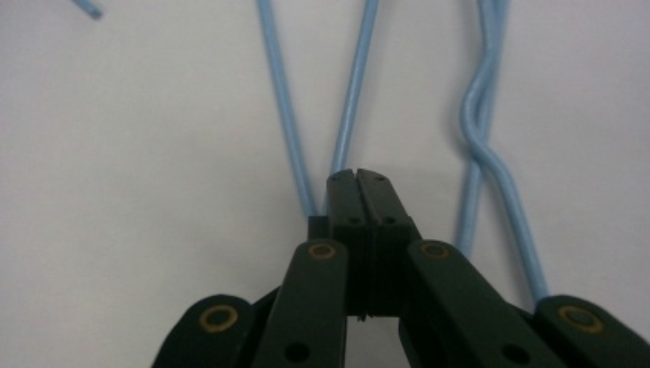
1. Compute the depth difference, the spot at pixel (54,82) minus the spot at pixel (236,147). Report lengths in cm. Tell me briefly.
2.1 cm, approximately.
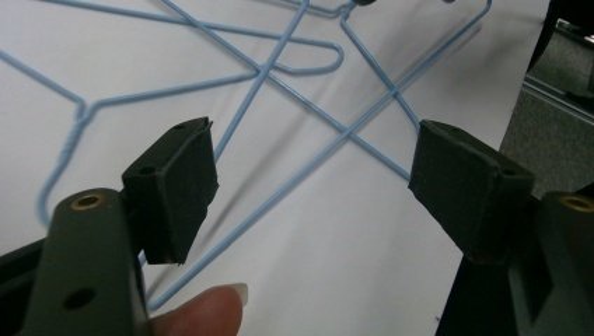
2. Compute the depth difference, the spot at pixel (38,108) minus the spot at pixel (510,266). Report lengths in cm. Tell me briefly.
15.6 cm, approximately.
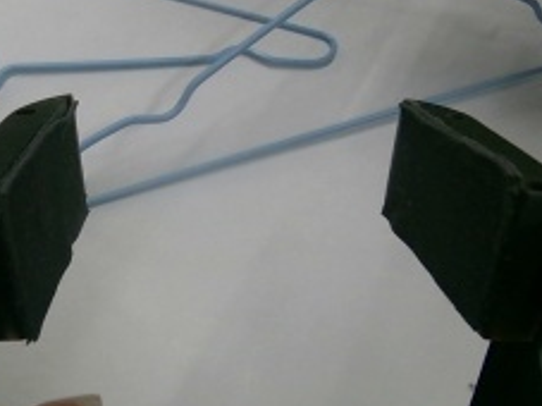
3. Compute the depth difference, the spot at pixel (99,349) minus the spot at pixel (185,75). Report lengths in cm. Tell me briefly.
-8.9 cm, approximately.
